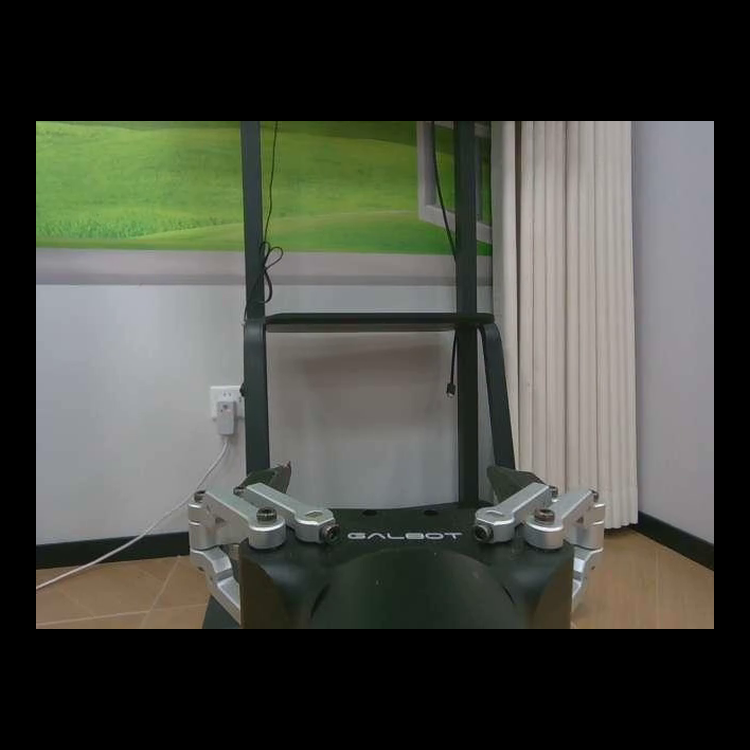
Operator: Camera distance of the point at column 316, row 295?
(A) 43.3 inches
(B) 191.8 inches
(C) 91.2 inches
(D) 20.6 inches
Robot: A
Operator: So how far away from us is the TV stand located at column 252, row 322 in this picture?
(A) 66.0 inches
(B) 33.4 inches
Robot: B
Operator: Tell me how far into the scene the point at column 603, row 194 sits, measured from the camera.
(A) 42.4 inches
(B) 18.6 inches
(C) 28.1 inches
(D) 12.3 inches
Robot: A
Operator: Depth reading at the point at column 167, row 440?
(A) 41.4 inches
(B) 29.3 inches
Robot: A
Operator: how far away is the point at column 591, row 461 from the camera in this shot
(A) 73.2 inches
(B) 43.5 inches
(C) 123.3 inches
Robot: B
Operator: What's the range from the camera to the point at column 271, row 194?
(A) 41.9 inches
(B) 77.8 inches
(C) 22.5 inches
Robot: A
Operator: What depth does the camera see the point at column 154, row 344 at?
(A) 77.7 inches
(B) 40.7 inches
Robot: B
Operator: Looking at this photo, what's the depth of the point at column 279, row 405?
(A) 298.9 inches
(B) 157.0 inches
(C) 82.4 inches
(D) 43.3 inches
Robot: D
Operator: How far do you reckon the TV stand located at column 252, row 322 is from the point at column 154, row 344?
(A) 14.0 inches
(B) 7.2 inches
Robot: A
